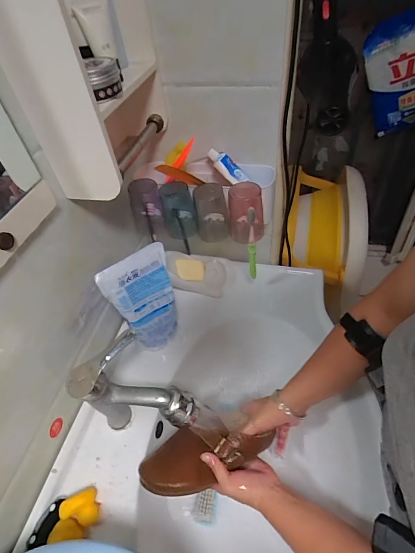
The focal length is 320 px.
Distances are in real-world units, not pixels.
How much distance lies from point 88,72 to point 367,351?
494 mm

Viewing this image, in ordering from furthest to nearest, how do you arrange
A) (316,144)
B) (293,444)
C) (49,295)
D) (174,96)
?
(316,144)
(293,444)
(174,96)
(49,295)

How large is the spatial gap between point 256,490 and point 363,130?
3.960 feet

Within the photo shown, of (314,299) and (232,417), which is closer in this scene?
(232,417)

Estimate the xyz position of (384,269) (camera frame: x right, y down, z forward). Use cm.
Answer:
(81.6, -3.3, 146.9)

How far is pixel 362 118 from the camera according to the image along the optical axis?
1.142 m

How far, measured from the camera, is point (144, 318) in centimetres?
58.9

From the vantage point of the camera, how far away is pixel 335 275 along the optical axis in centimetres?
84.2

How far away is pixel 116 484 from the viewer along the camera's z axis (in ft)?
1.624

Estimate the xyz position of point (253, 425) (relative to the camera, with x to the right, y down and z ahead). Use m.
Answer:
(0.074, 0.239, 0.513)

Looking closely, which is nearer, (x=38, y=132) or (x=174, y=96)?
(x=38, y=132)

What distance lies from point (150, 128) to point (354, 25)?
74.6cm

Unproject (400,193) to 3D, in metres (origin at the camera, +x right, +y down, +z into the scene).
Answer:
(0.789, -0.339, 1.301)

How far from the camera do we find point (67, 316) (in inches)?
20.04

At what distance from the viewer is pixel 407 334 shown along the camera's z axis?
311 mm

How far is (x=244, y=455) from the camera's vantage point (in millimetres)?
489

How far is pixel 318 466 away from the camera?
0.552 meters

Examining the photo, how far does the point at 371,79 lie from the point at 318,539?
3.618 feet

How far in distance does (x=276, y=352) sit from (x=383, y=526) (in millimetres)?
378

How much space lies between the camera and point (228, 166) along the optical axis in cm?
58.0

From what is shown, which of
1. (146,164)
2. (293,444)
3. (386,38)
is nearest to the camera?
(293,444)

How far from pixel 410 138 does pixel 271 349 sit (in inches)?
40.42
